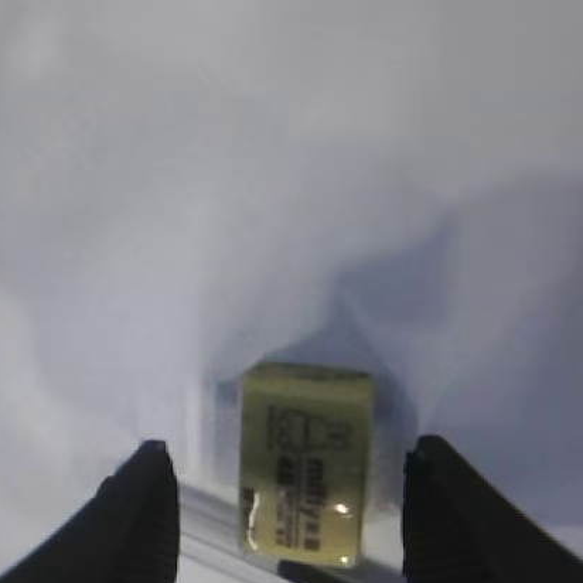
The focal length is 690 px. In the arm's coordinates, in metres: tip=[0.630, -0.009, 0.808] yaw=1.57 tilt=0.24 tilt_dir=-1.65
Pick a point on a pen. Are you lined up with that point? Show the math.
Pen: pixel (331, 582)
Going straight down, the gripper lands at: (285, 457)
Error right in the image ≈ 0.008 m
Error up in the image ≈ -0.030 m
Image right, in the arm's axes = (cos(yaw), sin(yaw)) = (cos(1.57), sin(1.57)) = (0.001, 1.000)
Image up, in the arm's axes = (-sin(yaw), cos(yaw)) = (-1.000, 0.001)
Move = error right × image right + error up × image up = 0.008 × (0.001, 1.000) + (-0.030) × (-1.000, 0.001) = (0.030, 0.008) m
Goal = tip + move = (0.630, -0.009) + (0.030, 0.008) = (0.660, -0.001) m
Distance to move = √(0.030² + 0.008²) = 0.031 m
Lined up (within 0.02 m)? 0.031 ≥ 0.02, so no
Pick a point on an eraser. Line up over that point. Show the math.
Eraser: pixel (306, 466)
Going straight down, the gripper lands at: (285, 457)
Error right in the image ≈ 0.004 m
Error up in the image ≈ 0.001 m
Image right, in the arm's axes = (cos(yaw), sin(yaw)) = (cos(1.57), sin(1.57)) = (0.001, 1.000)
Image up, in the arm's axes = (-sin(yaw), cos(yaw)) = (-1.000, 0.001)
Move = error right × image right + error up × image up = 0.004 × (0.001, 1.000) + 0.001 × (-1.000, 0.001) = (-0.001, 0.004) m
Goal = tip + move = (0.630, -0.009) + (-0.001, 0.004) = (0.629, -0.005) m
Distance to move = √((-0.001)² + 0.004²) = 0.004 m
Lined up to begin with (within 0.02 m)? 0.004 < 0.02, so yes
